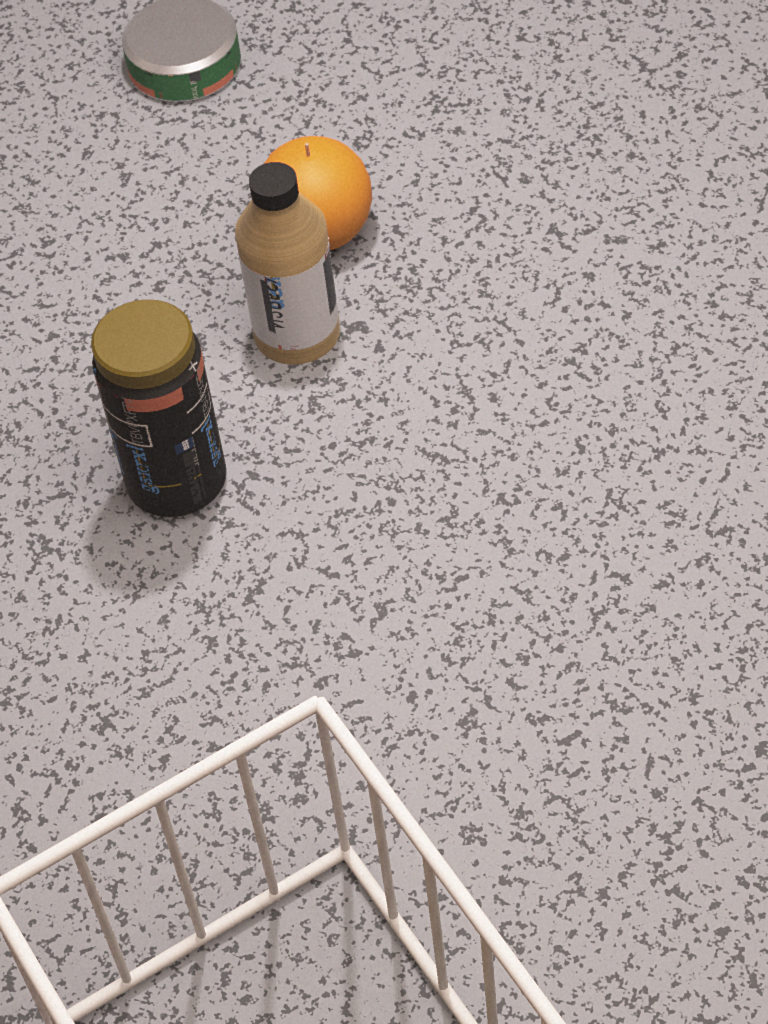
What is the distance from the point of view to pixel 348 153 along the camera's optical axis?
149.2 cm

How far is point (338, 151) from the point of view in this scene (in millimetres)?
1487

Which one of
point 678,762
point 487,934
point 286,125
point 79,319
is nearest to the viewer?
point 487,934

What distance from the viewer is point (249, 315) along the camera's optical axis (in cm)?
149.8

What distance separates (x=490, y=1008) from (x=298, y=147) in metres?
0.635

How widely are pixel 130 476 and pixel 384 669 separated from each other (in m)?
0.203

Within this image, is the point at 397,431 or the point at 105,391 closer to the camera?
the point at 105,391

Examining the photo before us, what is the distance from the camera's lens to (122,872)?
1.254 metres

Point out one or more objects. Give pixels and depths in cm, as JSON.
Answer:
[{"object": "can", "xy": [181, 49], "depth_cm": 161.0}]

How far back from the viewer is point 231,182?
157.5cm

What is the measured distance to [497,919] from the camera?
4.003 feet

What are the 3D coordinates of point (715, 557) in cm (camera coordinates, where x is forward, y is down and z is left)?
(135.3, 2.8, -20.3)

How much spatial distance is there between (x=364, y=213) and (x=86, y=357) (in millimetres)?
212

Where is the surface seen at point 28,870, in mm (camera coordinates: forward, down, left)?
(1069, 174, 172)

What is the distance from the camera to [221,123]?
1611mm

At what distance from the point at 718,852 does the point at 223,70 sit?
2.329 feet

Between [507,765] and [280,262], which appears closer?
[507,765]

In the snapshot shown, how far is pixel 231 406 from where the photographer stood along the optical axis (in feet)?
4.764
